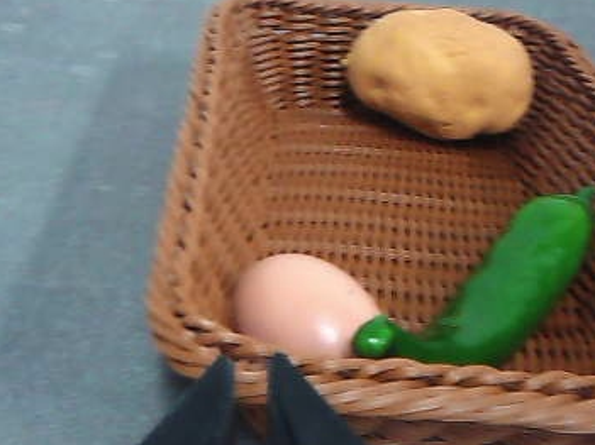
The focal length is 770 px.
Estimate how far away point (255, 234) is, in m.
0.325
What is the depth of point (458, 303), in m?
0.270
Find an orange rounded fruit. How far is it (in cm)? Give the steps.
Position in the image: (441, 71)
Endpoints: (359, 34), (525, 111)
Span in pixels = sqrt((525 - 359)**2 + (111 - 34)**2) = 183 px
Actual span ~ 9.2 cm
Distance = focal length * actual span / span in pixels = 770 * 9.2 / 183 = 38.7 cm
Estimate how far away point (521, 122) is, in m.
0.409
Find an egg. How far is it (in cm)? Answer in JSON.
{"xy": [302, 303], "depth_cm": 24.5}
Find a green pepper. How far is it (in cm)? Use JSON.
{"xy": [511, 281], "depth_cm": 27.6}
